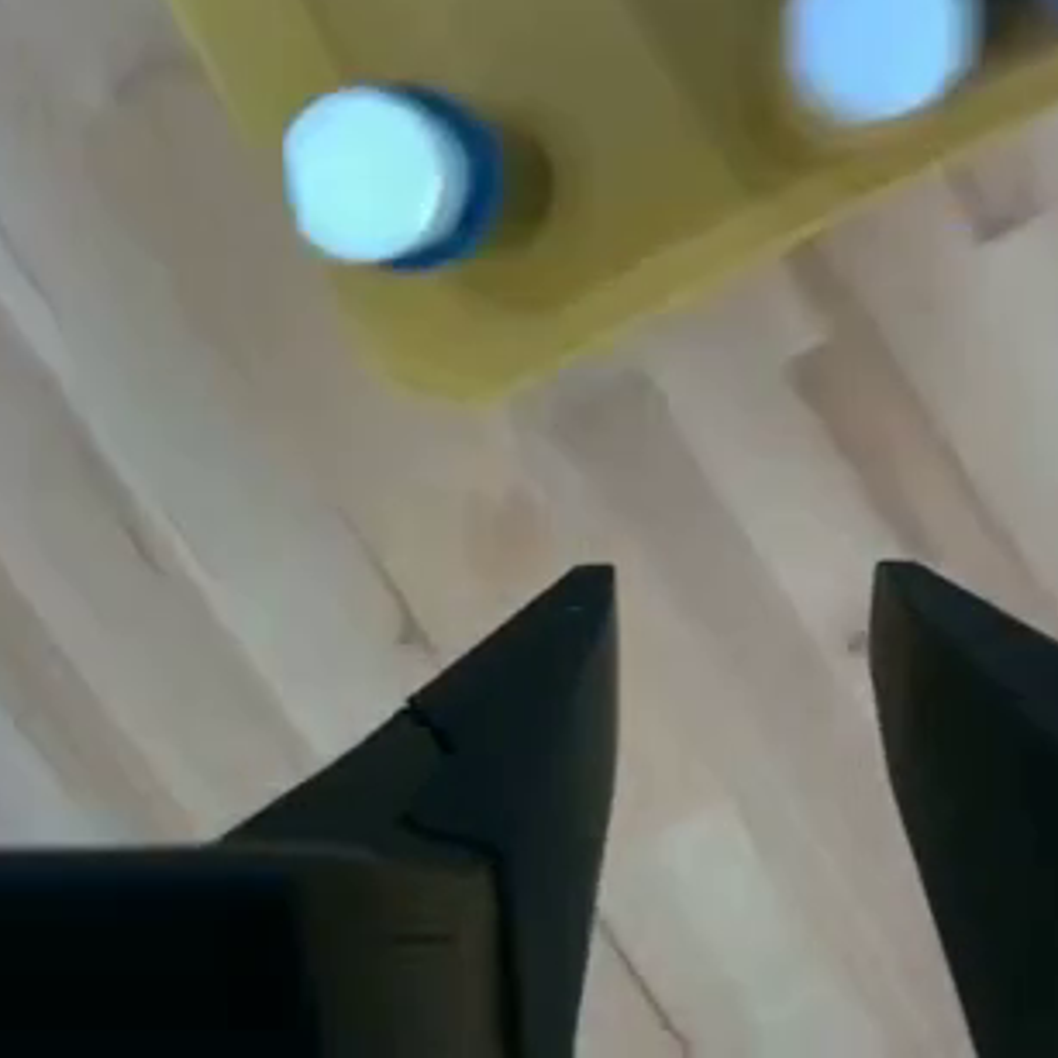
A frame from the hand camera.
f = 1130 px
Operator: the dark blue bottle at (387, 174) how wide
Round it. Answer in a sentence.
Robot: Edge to edge, the dark blue bottle at (387, 174) spans 1 inch.
